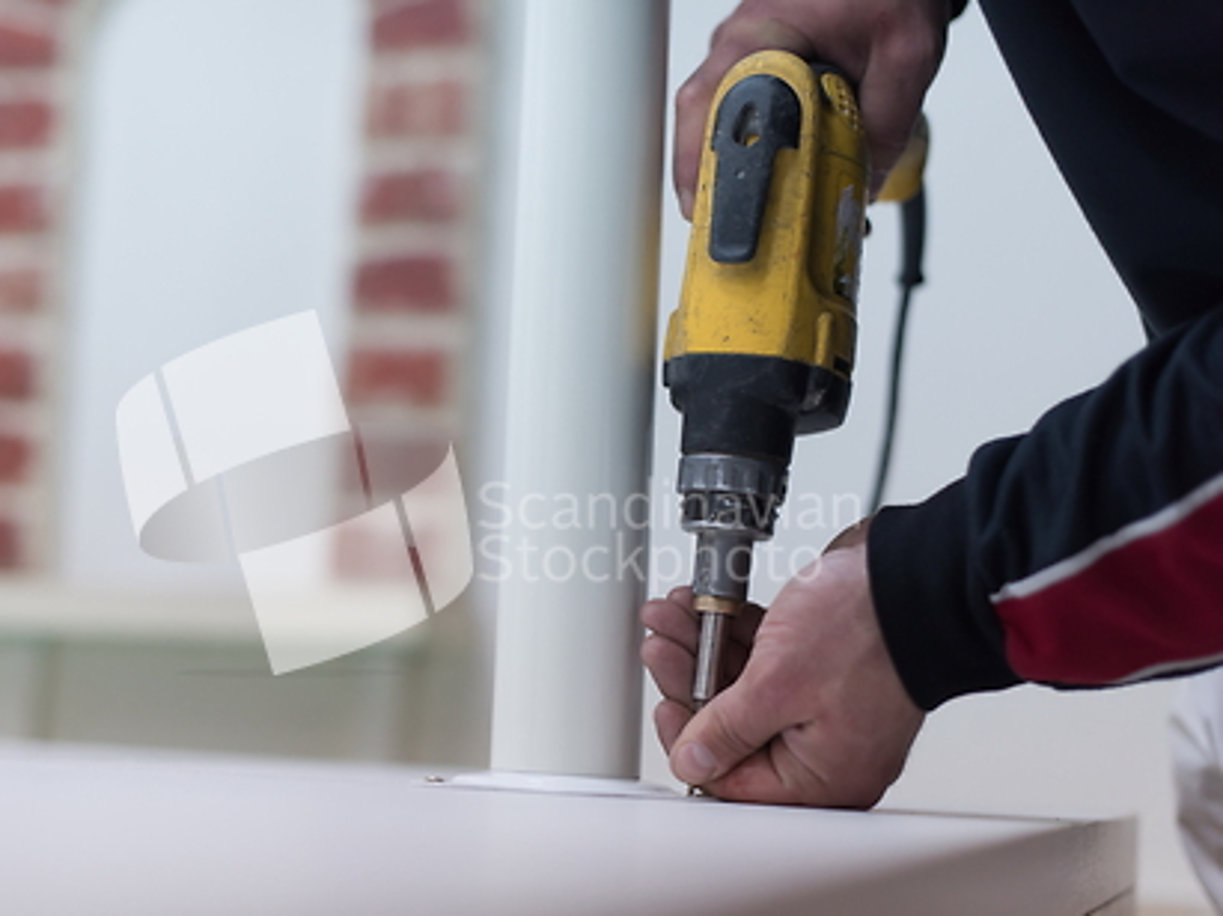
the yellow power drill at pixel (766, 313), width
Use a full sentence.
The yellow power drill at pixel (766, 313) has a width of 3.2 inches.
the black grip on drill at pixel (748, 162), width
Use a full sentence.
The black grip on drill at pixel (748, 162) has a width of 1.1 inches.
I'm curious how long the jacket cuff at pixel (935, 602) is. Use a full sentence.
Based on the photo, the length of the jacket cuff at pixel (935, 602) is estimated at 3.2 inches.
